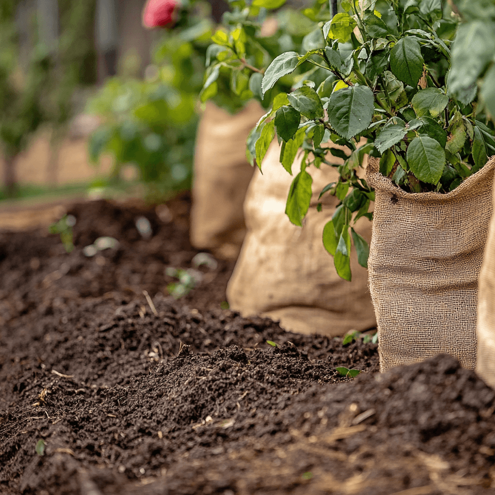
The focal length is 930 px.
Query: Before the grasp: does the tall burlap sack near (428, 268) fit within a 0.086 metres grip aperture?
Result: No.
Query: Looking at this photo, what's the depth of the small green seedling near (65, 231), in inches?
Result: 124.5 inches.
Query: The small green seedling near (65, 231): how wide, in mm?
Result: 77 millimetres.
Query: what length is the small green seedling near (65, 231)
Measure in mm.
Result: 122 millimetres.
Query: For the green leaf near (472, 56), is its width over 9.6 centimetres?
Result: No.
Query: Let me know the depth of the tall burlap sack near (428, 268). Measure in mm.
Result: 1696 millimetres.
